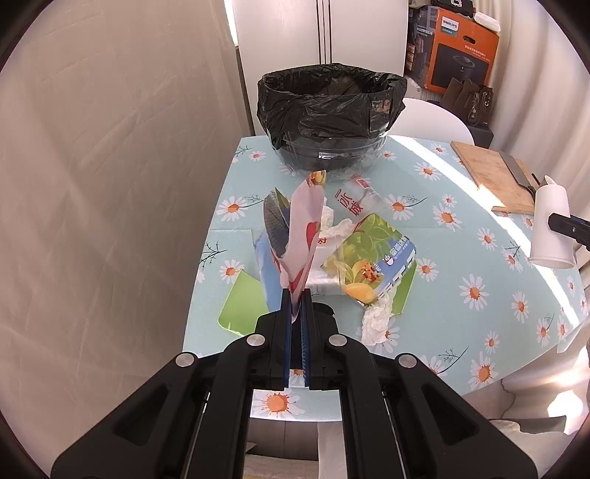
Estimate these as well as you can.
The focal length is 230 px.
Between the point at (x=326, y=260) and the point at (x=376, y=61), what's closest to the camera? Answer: The point at (x=326, y=260).
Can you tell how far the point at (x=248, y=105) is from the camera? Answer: About 51.0 inches.
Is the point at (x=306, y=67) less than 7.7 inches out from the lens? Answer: No.
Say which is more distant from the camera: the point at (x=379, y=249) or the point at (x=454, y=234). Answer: The point at (x=454, y=234).
